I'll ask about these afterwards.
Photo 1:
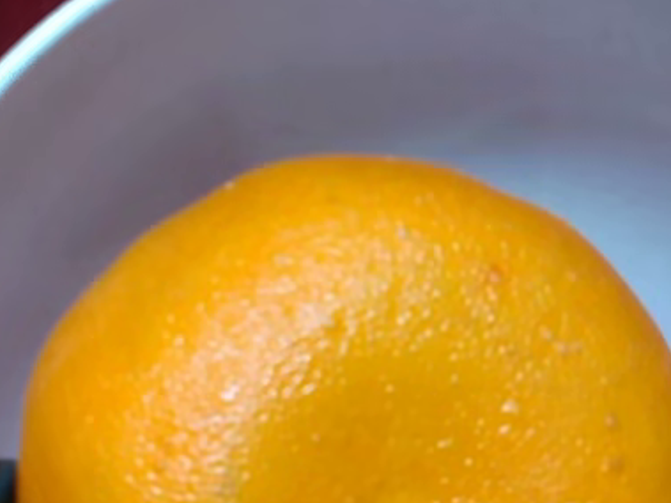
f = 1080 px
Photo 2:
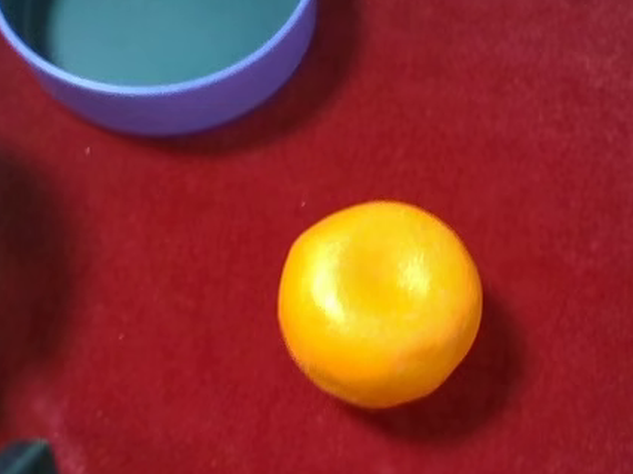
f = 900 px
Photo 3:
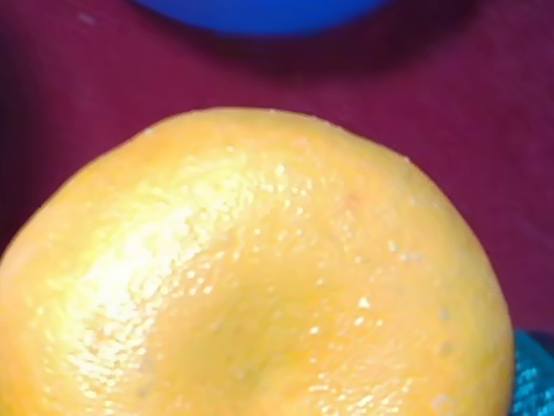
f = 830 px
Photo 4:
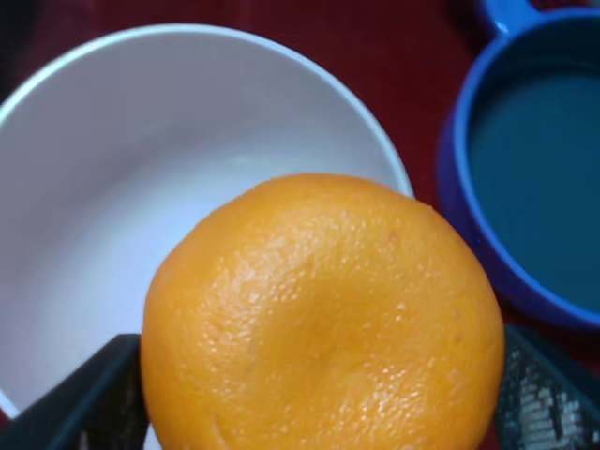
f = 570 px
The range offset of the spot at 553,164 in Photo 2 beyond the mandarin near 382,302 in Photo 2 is 0.09 metres.
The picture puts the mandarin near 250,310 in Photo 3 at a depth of 0.09 metres.
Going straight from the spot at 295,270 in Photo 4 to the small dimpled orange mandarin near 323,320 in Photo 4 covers 0.01 metres.
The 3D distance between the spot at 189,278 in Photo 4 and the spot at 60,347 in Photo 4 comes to 0.14 metres.
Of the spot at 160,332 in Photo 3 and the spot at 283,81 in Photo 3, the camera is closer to the spot at 160,332 in Photo 3.
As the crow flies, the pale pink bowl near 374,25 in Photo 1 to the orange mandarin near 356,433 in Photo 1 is 0.09 metres.
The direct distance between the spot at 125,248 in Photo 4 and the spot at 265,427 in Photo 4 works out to 0.17 metres.
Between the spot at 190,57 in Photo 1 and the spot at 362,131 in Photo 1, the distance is 0.04 metres.
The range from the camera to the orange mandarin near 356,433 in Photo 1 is 0.09 metres.
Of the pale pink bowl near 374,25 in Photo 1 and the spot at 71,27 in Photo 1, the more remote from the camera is the pale pink bowl near 374,25 in Photo 1.
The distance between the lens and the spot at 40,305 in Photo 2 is 0.37 metres.
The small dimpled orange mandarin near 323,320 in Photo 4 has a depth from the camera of 0.09 metres.
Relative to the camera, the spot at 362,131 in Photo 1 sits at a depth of 0.19 metres.
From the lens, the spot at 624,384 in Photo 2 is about 0.35 metres away.
